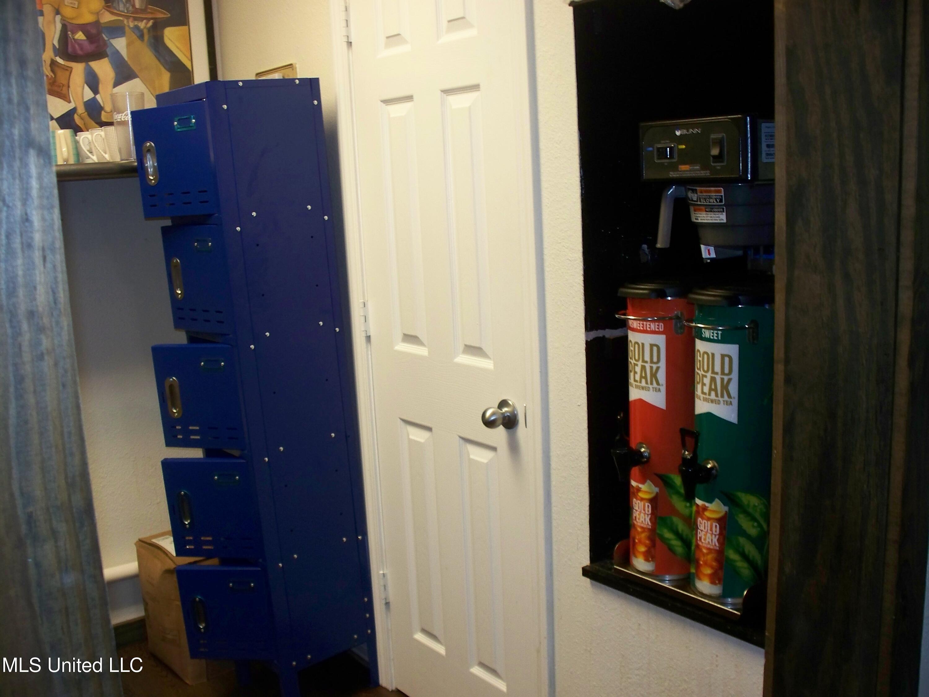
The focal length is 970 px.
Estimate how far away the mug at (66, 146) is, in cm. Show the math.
Endpoints: (65, 129), (68, 163)
Physical size: about 9.3 cm
Size in pixels = sqrt((68 - 65)^2 + (163 - 129)^2) = 34 px
Distance = focal length * physical size / size in pixels = 970 * 9.3 / 34 = 265.3 cm
